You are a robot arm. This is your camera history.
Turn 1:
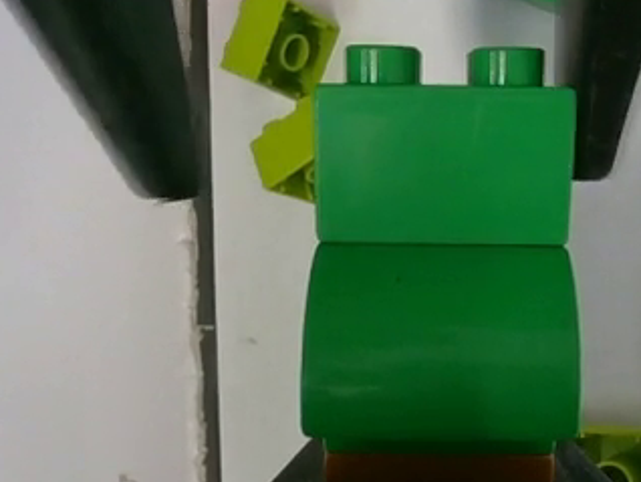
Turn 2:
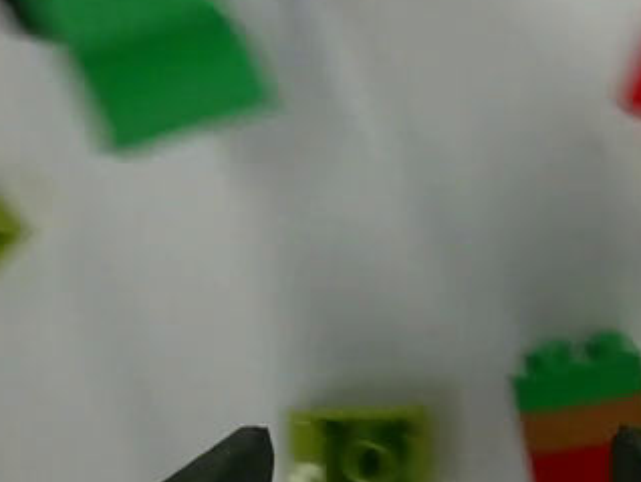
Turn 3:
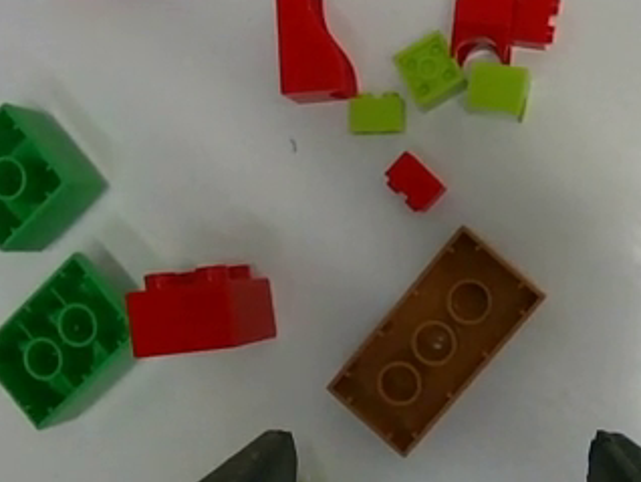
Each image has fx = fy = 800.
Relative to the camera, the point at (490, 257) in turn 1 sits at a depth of ten centimetres.
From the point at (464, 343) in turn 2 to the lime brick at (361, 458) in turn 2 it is five centimetres.
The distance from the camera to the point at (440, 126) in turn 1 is ten centimetres.
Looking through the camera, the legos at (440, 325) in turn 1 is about nine centimetres away.
